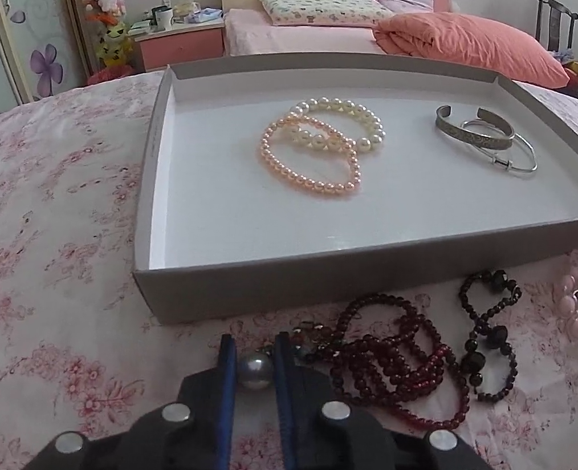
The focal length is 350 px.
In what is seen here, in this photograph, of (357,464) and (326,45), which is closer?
(357,464)

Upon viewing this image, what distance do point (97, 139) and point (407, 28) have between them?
4.150 ft

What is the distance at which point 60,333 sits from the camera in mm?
123

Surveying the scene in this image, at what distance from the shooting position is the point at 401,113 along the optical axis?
25.6 centimetres

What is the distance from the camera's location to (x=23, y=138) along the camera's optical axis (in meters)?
0.243

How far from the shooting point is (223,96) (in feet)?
0.845

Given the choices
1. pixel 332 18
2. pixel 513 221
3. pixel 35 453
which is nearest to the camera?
pixel 35 453

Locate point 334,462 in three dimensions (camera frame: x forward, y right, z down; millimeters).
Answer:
(59, 10, 45)

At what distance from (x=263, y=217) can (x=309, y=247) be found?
29mm

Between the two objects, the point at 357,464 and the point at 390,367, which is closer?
the point at 357,464

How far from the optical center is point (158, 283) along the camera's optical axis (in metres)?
0.109

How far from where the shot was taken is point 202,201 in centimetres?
17.9

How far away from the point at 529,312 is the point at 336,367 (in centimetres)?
10.4

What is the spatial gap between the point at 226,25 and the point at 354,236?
5.862ft

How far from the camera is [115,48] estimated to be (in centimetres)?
157.5

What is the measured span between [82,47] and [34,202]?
213.2cm

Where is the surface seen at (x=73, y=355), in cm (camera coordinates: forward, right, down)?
(11.7, -8.7, 4.9)

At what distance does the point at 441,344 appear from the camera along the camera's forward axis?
0.122 meters

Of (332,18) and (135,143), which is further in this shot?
(332,18)

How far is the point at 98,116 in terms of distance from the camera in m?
0.258

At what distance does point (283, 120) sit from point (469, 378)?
0.590 ft

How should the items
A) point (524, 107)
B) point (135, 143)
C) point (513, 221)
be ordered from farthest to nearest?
point (524, 107) > point (135, 143) > point (513, 221)

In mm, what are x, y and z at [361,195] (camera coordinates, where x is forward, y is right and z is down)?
(186, 39, -22)
